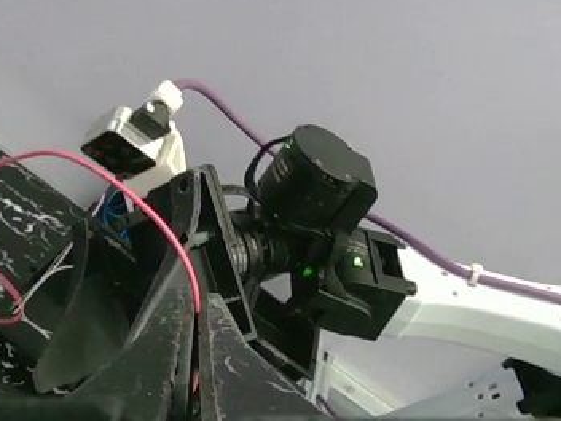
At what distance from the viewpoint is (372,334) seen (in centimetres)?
48.1

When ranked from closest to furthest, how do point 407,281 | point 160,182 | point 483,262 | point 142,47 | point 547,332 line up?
point 160,182, point 407,281, point 547,332, point 142,47, point 483,262

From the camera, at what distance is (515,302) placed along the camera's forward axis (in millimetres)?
510

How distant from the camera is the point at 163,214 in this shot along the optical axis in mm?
380

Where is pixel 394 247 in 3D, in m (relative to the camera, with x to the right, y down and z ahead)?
(0.087, 0.029, 0.497)

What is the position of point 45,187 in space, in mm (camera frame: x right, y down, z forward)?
(-337, -33, 860)

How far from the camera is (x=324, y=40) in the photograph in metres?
0.776

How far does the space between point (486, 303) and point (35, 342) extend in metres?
0.460

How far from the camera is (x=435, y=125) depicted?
0.806m

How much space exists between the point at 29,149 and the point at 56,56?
15.0cm

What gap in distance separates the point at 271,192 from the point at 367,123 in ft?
1.398

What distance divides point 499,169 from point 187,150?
41.5cm

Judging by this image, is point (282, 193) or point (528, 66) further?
point (528, 66)

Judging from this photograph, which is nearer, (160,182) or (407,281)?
(160,182)

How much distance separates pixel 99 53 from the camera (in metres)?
0.830

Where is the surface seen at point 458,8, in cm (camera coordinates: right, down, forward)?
(19.9, -22.8, 73.4)

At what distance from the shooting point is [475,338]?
51.0 cm

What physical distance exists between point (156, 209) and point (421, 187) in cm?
53.6

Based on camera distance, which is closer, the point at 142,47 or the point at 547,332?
the point at 547,332

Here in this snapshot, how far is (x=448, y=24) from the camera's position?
74.5 cm

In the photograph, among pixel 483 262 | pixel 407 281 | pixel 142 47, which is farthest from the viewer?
pixel 483 262

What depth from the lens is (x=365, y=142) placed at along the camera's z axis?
83.1cm

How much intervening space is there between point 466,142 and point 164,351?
75.9cm
